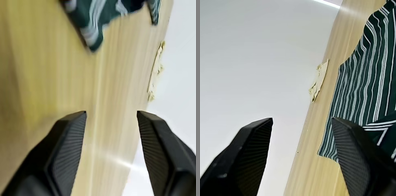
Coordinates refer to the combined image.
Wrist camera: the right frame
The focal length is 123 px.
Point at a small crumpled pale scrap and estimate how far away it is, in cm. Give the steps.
Pixel: (317, 79)
Opposite edges: (311, 99), (324, 62)
Apparent size = √((324 − 311)² + (99 − 62)²) = 39 px
Actual size ≈ 21.7 cm
Depth = focal length × actual size ÷ apparent size = 123 × 21.7 ÷ 39 = 68.4 cm
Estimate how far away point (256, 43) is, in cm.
74.3
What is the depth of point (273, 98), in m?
0.712
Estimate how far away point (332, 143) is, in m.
0.302
